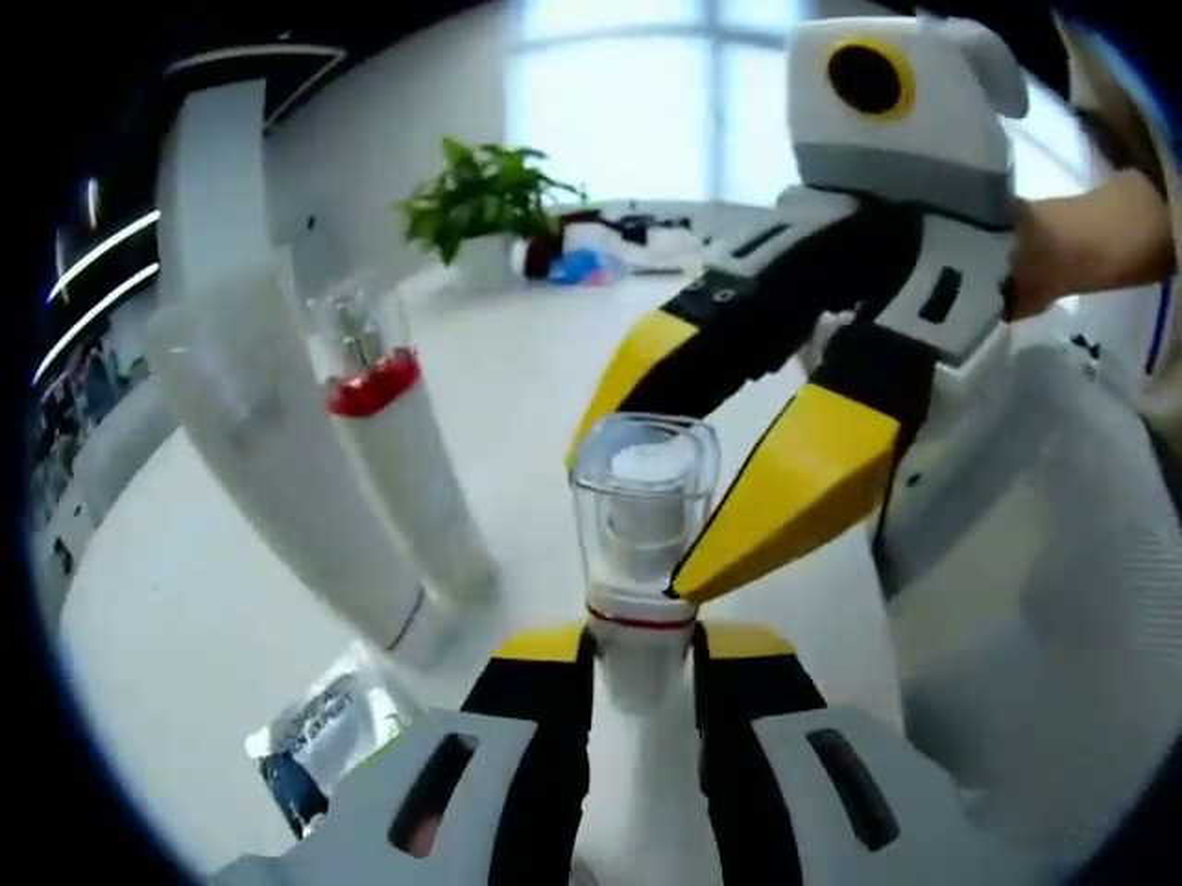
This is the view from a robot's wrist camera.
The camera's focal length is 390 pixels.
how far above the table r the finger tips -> 6.3 centimetres
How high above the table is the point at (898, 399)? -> 14.9 centimetres
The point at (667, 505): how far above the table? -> 12.7 centimetres
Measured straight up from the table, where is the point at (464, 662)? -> 0.0 centimetres
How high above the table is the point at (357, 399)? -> 12.6 centimetres
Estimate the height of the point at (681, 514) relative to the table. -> 12.4 centimetres
